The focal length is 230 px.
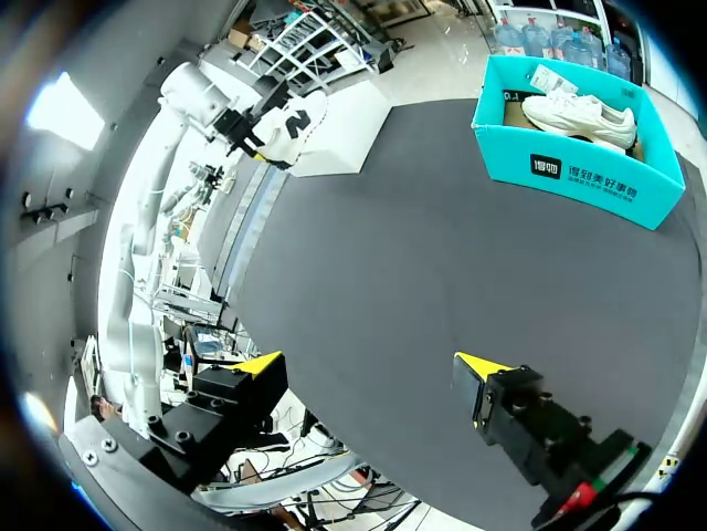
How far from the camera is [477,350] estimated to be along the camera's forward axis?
35.7 cm

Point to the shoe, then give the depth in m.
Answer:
(294, 120), 0.532 m

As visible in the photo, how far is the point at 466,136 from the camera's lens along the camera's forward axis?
0.471 metres

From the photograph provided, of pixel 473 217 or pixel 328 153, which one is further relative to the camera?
pixel 328 153

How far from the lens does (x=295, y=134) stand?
1.786 ft

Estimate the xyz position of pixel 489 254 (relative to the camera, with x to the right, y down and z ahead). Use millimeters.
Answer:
(220, -32, 386)

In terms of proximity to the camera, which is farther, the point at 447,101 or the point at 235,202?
the point at 235,202

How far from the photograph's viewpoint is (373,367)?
0.466 m

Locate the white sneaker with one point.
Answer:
(581, 111)

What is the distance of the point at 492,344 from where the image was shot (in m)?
0.345

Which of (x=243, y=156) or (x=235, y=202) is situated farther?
(x=243, y=156)

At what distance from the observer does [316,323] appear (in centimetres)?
60.2

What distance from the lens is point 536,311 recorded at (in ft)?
1.026

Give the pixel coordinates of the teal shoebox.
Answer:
(574,169)

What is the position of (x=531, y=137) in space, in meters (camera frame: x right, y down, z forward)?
(0.245, -0.203, 0.243)

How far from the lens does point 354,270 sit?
57.0 cm

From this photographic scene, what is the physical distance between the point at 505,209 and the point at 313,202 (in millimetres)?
604

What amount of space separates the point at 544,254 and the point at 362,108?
62.3 centimetres

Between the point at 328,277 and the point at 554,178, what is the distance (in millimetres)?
575

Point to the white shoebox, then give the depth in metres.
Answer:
(346, 129), 0.567 metres

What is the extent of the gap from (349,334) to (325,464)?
743 mm
